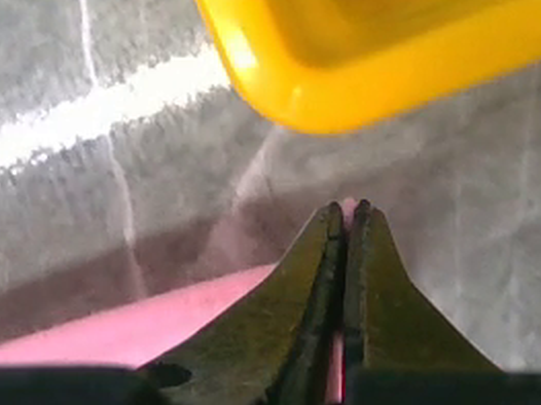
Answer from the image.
What is the depth value of the spot at pixel (243, 40)?
A. 7.2 cm
B. 56.7 cm
C. 28.5 cm
D. 14.4 cm
Answer: D
Tell me if the spot at pixel (79, 336) is beyond 50 cm from the camera.
A. Yes
B. No
Answer: B
Please tell me the depth of the spot at pixel (457, 231) as seen from the camera.
A. 21.0 cm
B. 43.5 cm
Answer: A
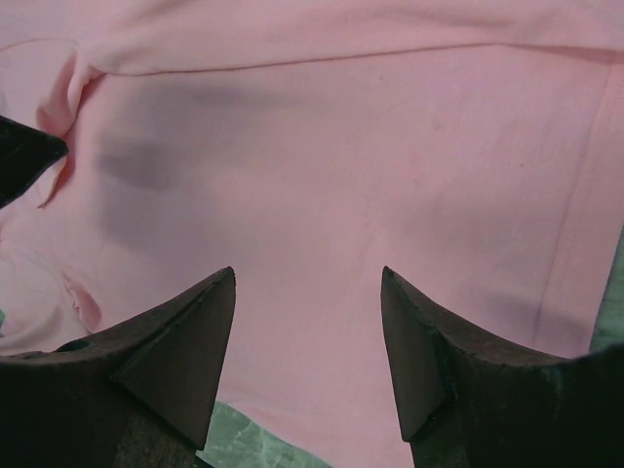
What is the depth value of the spot at pixel (590, 447)?
A. 3.8 cm
B. 2.7 cm
C. 1.9 cm
Answer: A
Tell me if the spot at pixel (229, 164) is beyond 40 cm from the camera.
A. No
B. Yes
Answer: A
Please tell me the depth of the spot at pixel (401, 403) as seen from the camera.
A. 11.1 cm
B. 5.1 cm
Answer: A
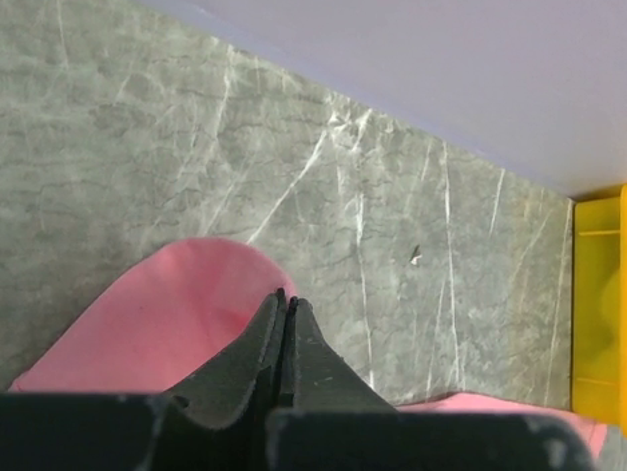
What is the depth value of the spot at pixel (461, 337)?
A. 39.8 cm
B. 23.8 cm
Answer: A
Tell me if the spot at pixel (193, 323) is beyond 40 cm from the camera.
A. Yes
B. No
Answer: B
Please tell me the depth of the spot at pixel (219, 333) as seen from the camera.
A. 7.4 cm
B. 24.5 cm
C. 13.5 cm
Answer: B
